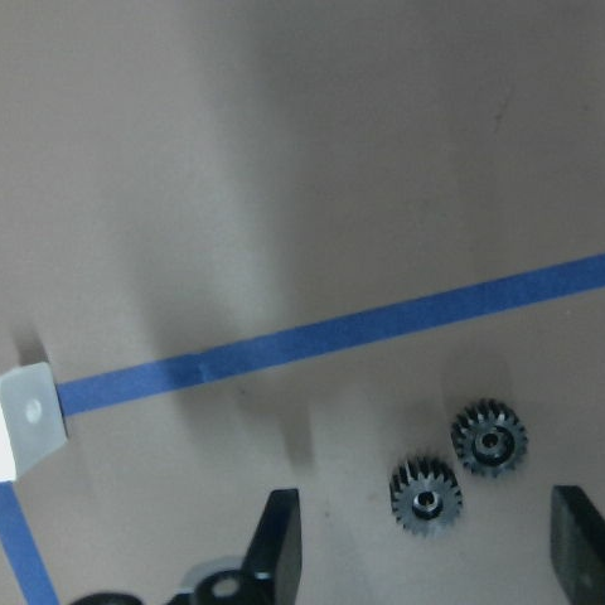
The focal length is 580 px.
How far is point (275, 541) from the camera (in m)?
0.126
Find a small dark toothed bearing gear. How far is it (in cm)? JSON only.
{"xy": [489, 435], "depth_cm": 17.8}
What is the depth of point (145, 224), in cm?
16.4
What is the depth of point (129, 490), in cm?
18.0
